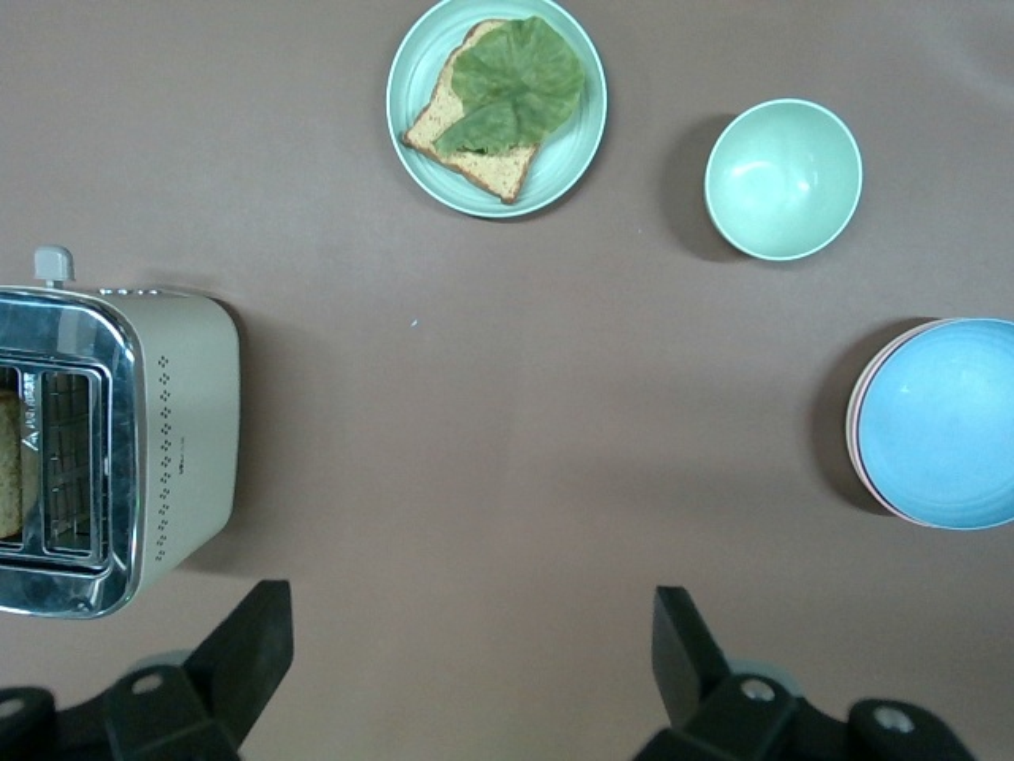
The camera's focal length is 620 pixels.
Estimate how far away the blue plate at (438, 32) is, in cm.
56.3
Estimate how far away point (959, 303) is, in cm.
58.9
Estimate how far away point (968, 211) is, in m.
0.58
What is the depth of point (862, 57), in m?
0.56
